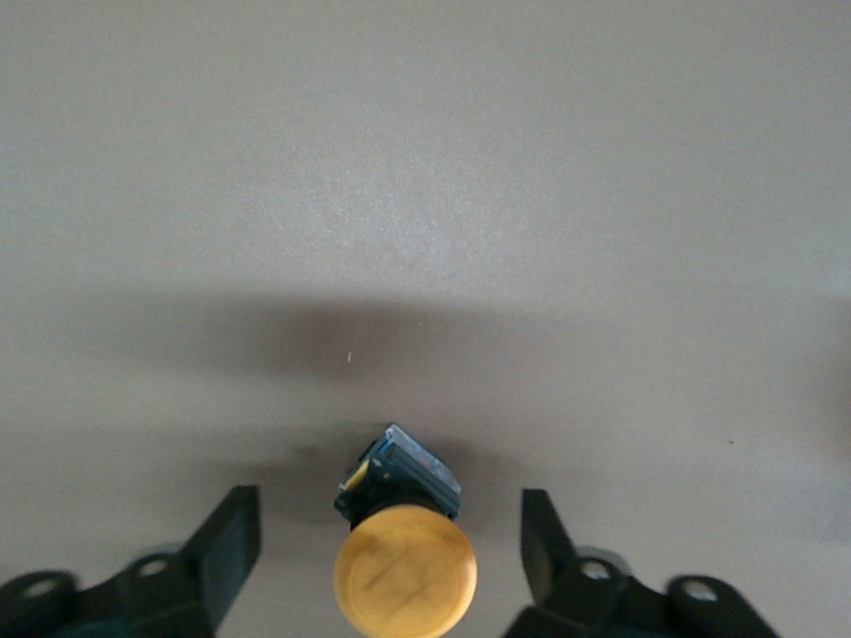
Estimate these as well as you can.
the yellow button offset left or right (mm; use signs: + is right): 5
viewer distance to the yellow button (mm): 133
